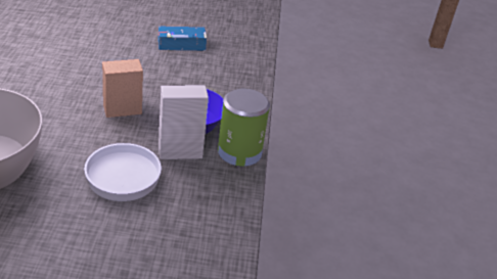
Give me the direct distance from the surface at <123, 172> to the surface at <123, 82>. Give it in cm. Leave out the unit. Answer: 16.7
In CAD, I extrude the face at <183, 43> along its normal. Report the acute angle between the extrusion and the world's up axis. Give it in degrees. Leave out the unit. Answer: 90
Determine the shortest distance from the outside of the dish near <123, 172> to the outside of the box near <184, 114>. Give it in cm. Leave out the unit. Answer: 1.2
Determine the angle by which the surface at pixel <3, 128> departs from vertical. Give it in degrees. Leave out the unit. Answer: 29
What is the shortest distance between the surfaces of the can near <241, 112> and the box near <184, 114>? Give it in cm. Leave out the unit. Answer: 2.7
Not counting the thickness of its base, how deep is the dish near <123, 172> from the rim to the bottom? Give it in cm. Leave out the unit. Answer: 1.4
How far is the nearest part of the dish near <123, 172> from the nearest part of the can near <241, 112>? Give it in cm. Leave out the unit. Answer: 10.5
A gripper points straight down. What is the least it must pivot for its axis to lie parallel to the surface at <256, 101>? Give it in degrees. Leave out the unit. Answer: 90
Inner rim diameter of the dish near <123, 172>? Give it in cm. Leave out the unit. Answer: 11.2
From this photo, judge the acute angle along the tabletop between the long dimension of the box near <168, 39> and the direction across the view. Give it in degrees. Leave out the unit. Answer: 9
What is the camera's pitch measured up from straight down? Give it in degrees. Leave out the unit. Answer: 52
